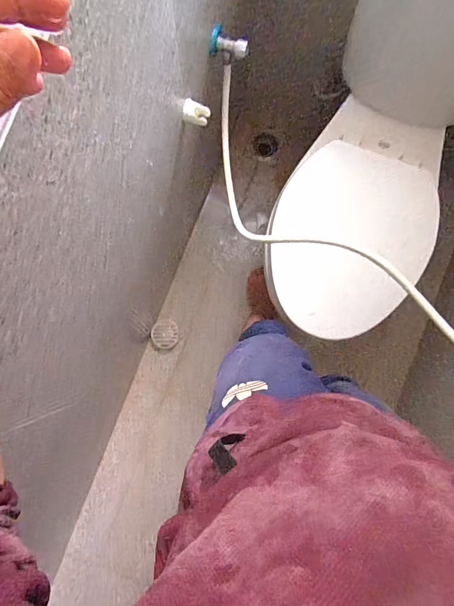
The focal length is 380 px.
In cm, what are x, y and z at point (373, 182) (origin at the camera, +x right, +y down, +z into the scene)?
(29.5, -24.1, 80.0)

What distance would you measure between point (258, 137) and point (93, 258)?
78.1cm

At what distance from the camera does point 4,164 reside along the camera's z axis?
0.298m

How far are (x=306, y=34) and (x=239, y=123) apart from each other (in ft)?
0.840

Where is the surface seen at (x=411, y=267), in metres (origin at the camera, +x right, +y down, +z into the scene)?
(0.372, -0.069, 0.790)

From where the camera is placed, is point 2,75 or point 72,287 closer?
point 2,75

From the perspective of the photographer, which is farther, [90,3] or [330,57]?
[330,57]

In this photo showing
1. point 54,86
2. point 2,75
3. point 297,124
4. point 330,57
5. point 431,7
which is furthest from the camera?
point 297,124

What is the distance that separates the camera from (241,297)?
1.176 metres

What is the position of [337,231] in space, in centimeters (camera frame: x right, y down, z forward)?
(23.0, -14.8, 81.5)

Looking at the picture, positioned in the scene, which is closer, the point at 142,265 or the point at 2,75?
the point at 2,75

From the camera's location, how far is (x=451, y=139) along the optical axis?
891mm

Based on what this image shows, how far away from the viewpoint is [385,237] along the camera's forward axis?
31.55 inches

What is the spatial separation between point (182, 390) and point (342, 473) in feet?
2.941

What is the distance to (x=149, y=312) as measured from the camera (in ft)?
3.617

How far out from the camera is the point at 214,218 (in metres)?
1.152

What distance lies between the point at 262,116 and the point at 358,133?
351mm

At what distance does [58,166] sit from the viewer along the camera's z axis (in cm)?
37.2

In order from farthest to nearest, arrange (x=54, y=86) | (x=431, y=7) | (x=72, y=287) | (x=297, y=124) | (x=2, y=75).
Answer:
(x=297, y=124)
(x=431, y=7)
(x=72, y=287)
(x=54, y=86)
(x=2, y=75)

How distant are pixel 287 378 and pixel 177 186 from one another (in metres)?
0.765

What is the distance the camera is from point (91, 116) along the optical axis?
39.7cm

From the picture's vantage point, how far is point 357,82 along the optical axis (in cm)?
81.1

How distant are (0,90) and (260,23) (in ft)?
3.320
